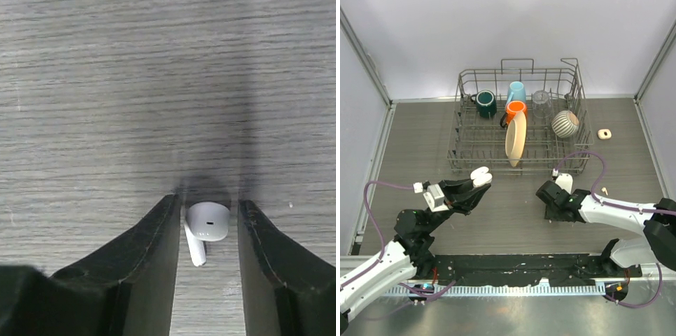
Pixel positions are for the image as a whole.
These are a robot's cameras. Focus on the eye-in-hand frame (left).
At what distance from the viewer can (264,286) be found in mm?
69

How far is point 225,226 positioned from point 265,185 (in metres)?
0.023

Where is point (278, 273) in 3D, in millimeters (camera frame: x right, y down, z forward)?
(22, 22, 74)

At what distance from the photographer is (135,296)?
2.65 inches

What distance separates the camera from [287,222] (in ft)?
0.480

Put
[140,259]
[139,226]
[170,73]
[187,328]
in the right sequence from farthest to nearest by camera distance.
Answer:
[187,328]
[170,73]
[139,226]
[140,259]

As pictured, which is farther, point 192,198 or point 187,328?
point 187,328

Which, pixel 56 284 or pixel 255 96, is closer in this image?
pixel 56 284

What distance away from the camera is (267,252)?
88 millimetres

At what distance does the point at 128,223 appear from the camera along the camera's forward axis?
162mm

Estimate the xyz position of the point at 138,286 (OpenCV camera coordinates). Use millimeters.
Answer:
(-5, 22, 70)

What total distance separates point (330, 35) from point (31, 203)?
0.135m

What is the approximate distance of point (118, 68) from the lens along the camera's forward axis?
5.38 inches

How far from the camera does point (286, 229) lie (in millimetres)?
148

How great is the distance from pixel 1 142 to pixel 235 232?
4.00 inches

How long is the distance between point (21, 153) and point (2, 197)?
2.4 centimetres

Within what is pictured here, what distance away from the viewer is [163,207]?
13.4 centimetres

